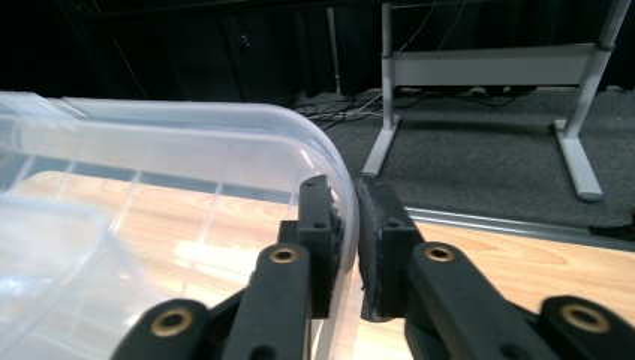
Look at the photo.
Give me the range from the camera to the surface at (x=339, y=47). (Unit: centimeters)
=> 182.5
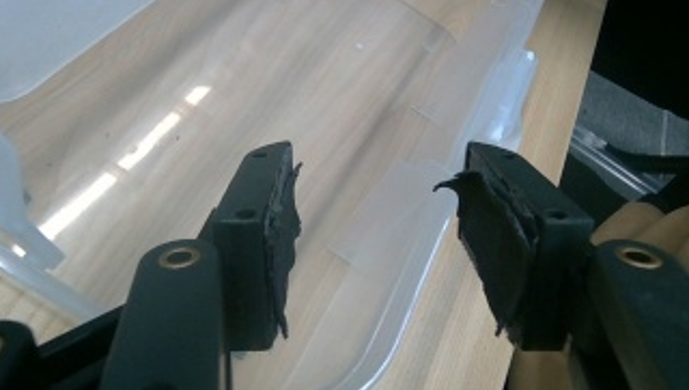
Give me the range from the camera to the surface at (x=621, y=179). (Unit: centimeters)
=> 131.6
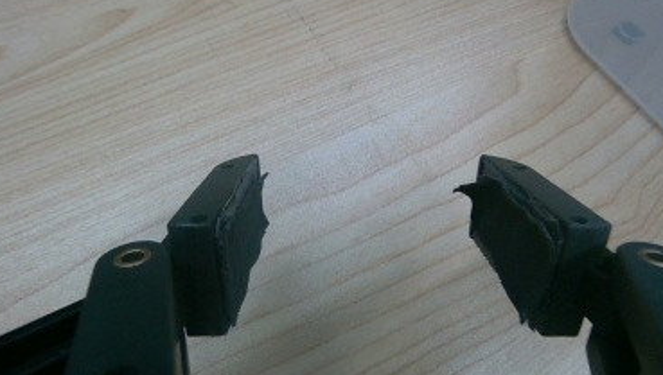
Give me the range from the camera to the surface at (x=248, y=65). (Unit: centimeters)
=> 15.5
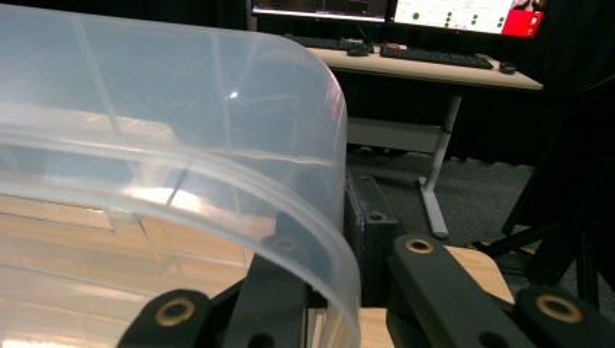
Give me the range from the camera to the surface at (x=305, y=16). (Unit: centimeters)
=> 139.5
